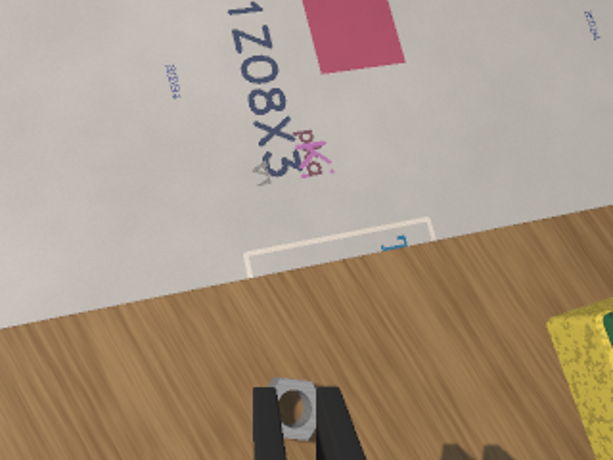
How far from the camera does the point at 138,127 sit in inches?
8.05

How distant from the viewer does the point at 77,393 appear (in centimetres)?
18.6

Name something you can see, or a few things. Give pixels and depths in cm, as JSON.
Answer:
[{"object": "nut", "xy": [307, 397], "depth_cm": 19.9}]

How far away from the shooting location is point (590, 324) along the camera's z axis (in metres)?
0.214

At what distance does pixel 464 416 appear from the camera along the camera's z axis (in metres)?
0.221

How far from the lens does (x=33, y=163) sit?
192 mm
